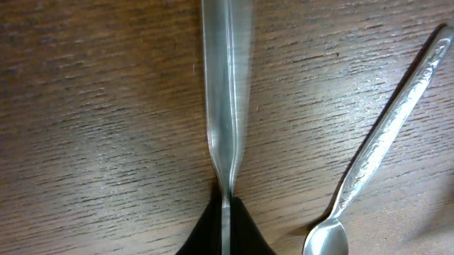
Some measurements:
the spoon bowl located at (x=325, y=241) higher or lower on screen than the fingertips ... lower
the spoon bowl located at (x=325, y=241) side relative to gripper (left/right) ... right
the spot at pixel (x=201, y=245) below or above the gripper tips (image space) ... below
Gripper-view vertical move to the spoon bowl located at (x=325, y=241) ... down
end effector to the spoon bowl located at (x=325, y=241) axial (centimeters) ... 1.1
